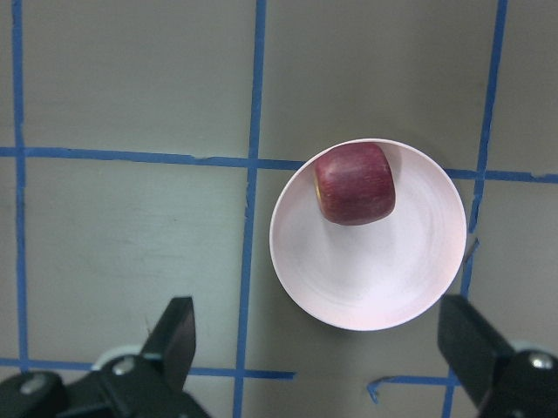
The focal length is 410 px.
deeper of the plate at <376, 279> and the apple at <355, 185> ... plate
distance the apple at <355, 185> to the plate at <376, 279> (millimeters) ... 138
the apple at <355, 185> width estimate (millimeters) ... 66
